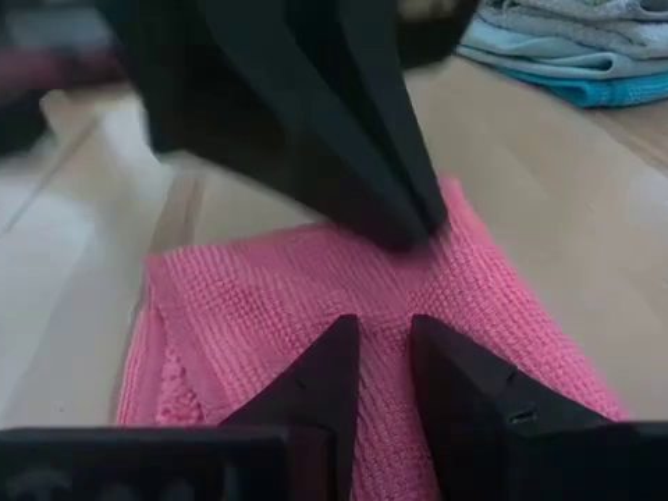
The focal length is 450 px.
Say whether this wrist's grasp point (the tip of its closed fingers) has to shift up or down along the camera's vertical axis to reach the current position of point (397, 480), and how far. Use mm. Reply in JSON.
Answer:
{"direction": "down", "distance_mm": 25}

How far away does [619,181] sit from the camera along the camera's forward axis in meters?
0.145

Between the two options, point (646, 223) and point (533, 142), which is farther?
point (533, 142)

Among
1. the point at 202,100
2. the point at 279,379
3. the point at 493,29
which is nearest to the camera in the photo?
the point at 279,379

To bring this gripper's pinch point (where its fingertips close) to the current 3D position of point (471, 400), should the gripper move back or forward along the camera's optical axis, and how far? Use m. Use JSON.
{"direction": "back", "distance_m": 0.041}

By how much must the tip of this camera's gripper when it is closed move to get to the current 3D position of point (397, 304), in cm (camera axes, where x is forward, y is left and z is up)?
(1.0, -0.4, 0.5)

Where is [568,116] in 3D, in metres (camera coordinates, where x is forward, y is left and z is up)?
(0.183, -0.096, 0.055)

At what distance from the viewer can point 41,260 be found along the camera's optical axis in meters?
0.152

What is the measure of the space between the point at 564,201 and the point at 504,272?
0.045 m

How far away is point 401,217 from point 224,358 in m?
0.057

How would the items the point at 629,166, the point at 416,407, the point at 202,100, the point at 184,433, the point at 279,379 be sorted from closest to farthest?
the point at 184,433 → the point at 279,379 → the point at 416,407 → the point at 202,100 → the point at 629,166

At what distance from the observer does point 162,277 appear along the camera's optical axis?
136 mm

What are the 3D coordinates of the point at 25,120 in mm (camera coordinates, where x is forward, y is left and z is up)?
(125, 85, 36)

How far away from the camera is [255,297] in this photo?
0.423ft

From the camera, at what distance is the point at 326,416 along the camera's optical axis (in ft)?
0.199

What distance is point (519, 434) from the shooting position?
0.178ft

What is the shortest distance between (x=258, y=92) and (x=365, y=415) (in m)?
0.074

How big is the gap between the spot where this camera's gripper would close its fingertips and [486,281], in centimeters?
2.8

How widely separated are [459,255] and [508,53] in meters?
0.156

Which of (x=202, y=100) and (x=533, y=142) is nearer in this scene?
(x=202, y=100)

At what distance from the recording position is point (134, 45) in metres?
0.108

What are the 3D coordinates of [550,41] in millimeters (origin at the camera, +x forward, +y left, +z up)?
(216, -105, 102)

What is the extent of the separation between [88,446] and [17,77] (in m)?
0.120

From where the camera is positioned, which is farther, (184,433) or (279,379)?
(279,379)

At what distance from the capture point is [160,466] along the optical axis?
0.036 m

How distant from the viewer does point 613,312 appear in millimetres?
104

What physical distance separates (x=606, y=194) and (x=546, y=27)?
0.410 feet
